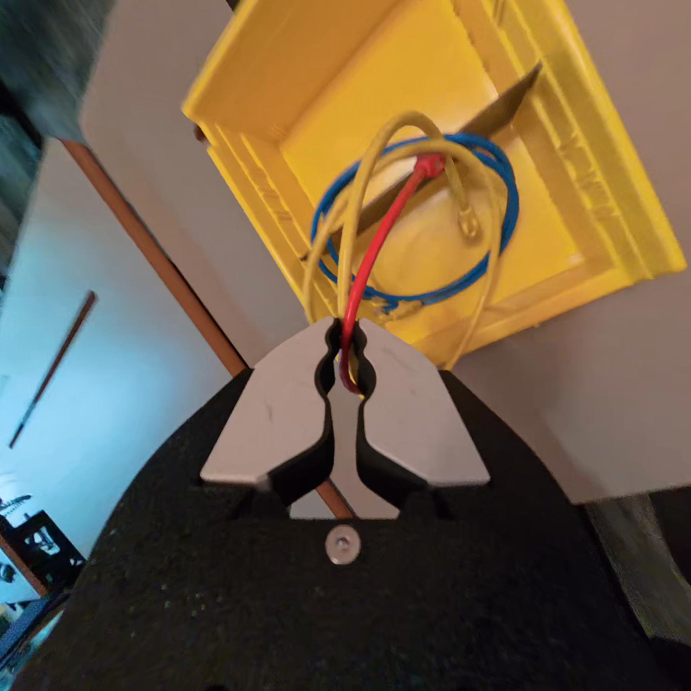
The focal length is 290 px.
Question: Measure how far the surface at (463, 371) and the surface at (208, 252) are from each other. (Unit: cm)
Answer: I get 36.2 centimeters.

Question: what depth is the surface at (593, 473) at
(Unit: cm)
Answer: Roughly 29.9 centimeters from the viewpoint.

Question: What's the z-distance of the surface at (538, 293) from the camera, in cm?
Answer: Approximately 24.6 centimeters.

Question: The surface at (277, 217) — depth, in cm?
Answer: 25.9 centimeters.

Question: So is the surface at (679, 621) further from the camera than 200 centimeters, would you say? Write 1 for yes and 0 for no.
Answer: 0

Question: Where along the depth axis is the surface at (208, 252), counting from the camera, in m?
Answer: 0.396 meters from the camera.

